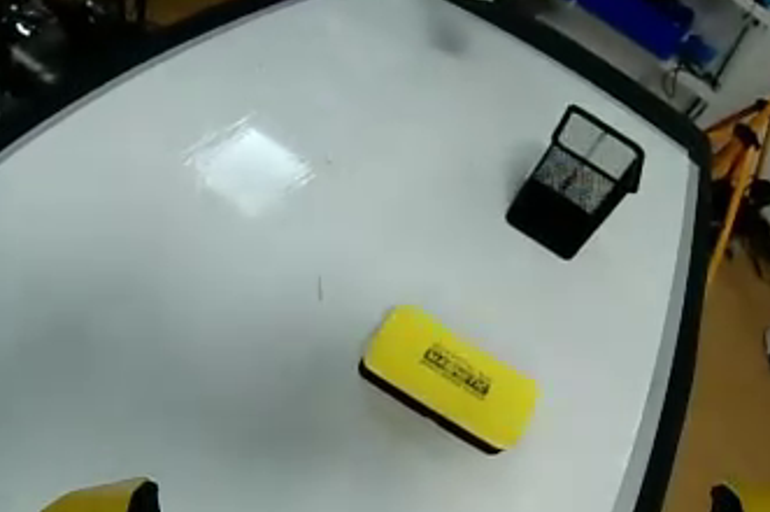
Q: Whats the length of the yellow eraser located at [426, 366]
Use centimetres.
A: 10.9
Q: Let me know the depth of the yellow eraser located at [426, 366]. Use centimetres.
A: 29.5
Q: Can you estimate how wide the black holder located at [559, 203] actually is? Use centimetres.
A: 7.1
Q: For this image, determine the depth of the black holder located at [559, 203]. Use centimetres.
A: 39.4
